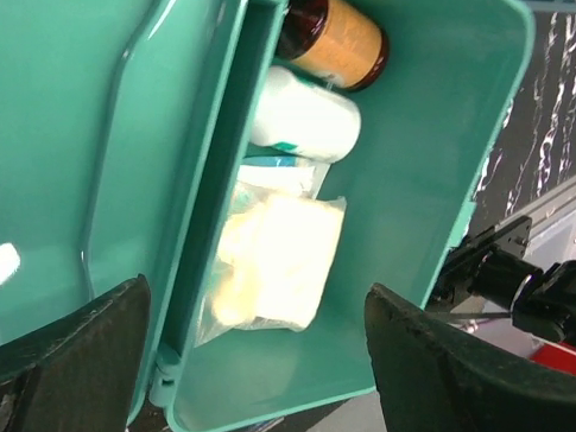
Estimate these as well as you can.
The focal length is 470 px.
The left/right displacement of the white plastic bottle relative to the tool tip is 2.7 centimetres to the right.
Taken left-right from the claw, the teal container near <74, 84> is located 6.0 centimetres to the left.
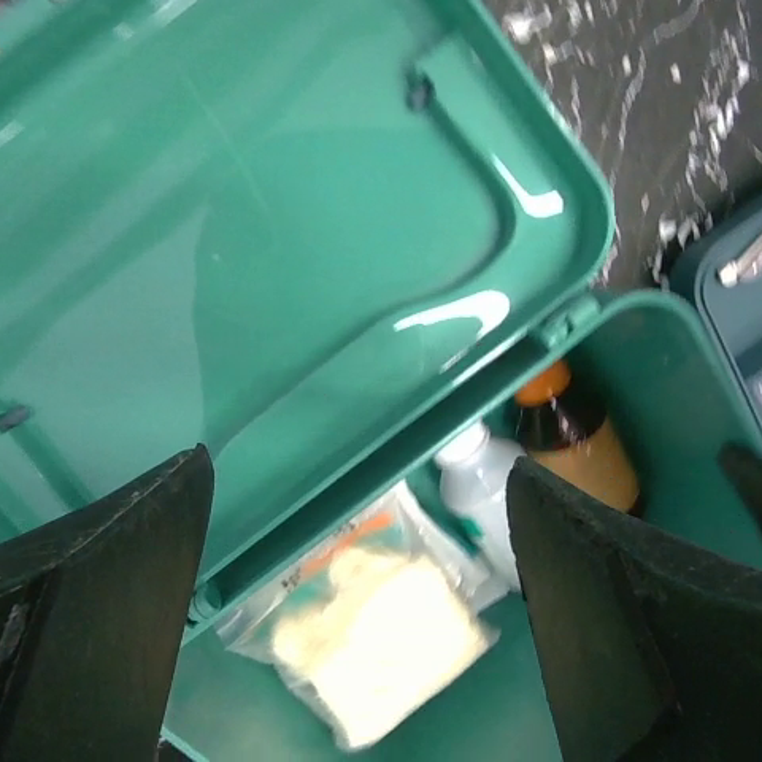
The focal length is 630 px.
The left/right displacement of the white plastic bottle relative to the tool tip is 5.3 centimetres to the right.
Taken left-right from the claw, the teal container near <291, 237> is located 2.2 centimetres to the left.
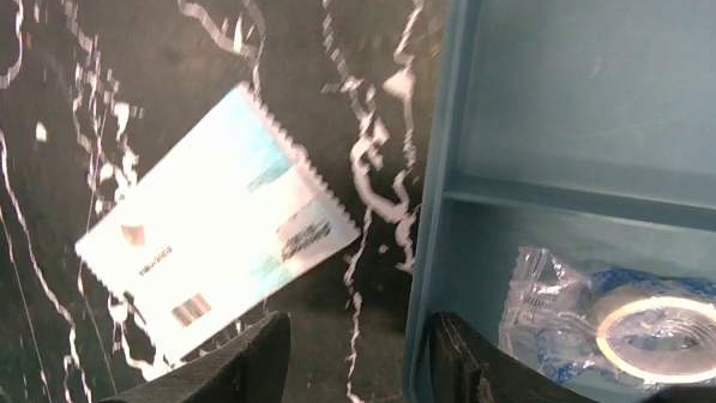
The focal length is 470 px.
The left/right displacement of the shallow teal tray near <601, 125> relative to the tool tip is 6.8 centimetres to the right.
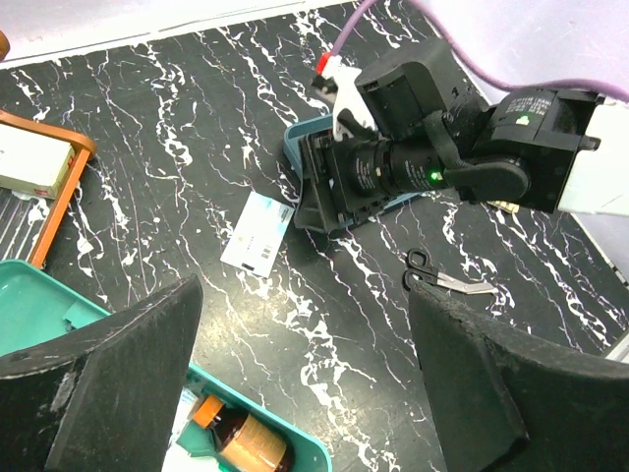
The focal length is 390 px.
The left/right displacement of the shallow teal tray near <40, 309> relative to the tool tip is 22.0 centimetres to the left.
